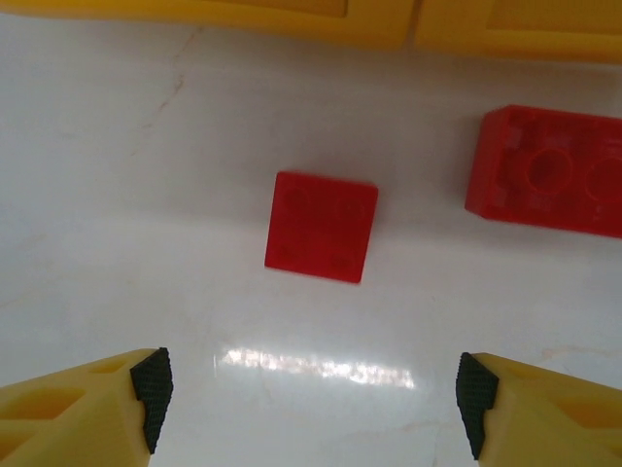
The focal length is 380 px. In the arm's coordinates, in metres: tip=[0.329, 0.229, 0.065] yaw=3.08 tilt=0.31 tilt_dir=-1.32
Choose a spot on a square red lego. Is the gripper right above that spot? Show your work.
Square red lego: at (321, 226)
Where the gripper would land: (327, 300)
Offset right in the picture ≈ -0.001 m
Offset up in the picture ≈ 0.031 m
Picture right, in the arm's axes = (cos(yaw), sin(yaw)) = (cos(3.08), sin(3.08)) = (-0.998, 0.062)
Picture up, in the arm's axes = (-sin(yaw), cos(yaw)) = (-0.062, -0.998)
Move = offset right * picture right + offset up * picture up = -0.001 * (-0.998, 0.062) + 0.031 * (-0.062, -0.998) = (-0.001, -0.031) m
Target = tip + move = (0.329, 0.229) + (-0.001, -0.031) = (0.328, 0.198) m
Length of the move = sqrt((-0.001)^2 + (-0.031)^2) = 0.031 m
Lined up (within 0.02 m)? 0.031 >= 0.02, so no
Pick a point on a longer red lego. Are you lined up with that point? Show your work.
Longer red lego: at (548, 171)
Where the gripper would land: (327, 300)
Offset right in the picture ≈ 0.062 m
Offset up in the picture ≈ 0.049 m
Picture right, in the arm's axes = (cos(yaw), sin(yaw)) = (cos(3.08), sin(3.08)) = (-0.998, 0.062)
Picture up, in the arm's axes = (-sin(yaw), cos(yaw)) = (-0.062, -0.998)
Move = offset right * picture right + offset up * picture up = 0.062 * (-0.998, 0.062) + 0.049 * (-0.062, -0.998) = (-0.065, -0.045) m
Target = tip + move = (0.329, 0.229) + (-0.065, -0.045) = (0.264, 0.184) m
Length of the move = sqrt((-0.065)^2 + (-0.045)^2) = 0.079 m
Lined up (within 0.02 m)? 0.079 >= 0.02, so no
